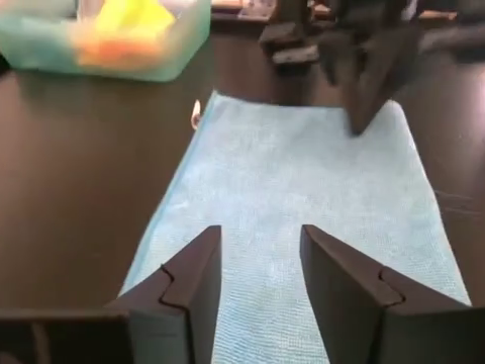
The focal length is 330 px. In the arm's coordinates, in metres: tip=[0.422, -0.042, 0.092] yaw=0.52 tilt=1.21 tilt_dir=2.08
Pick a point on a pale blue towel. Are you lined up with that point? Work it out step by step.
Pale blue towel: pixel (276, 173)
Where the gripper would land, going straight down: (249, 356)
Error right in the image ≈ 0.027 m
Error up in the image ≈ 0.144 m
Image right, in the arm's axes = (cos(yaw), sin(yaw)) = (cos(0.52), sin(0.52)) = (0.868, 0.497)
Image up, in the arm's axes = (-sin(yaw), cos(yaw)) = (-0.497, 0.868)
Move = error right × image right + error up × image up = 0.027 × (0.868, 0.497) + 0.144 × (-0.497, 0.868) = (-0.048, 0.138) m
Goal = tip + move = (0.422, -0.042) + (-0.048, 0.138) = (0.374, 0.096) m
Length of the move = √((-0.048)² + 0.138²) = 0.146 m
Lined up (within 0.02 m)? 0.146 ≥ 0.02, so no
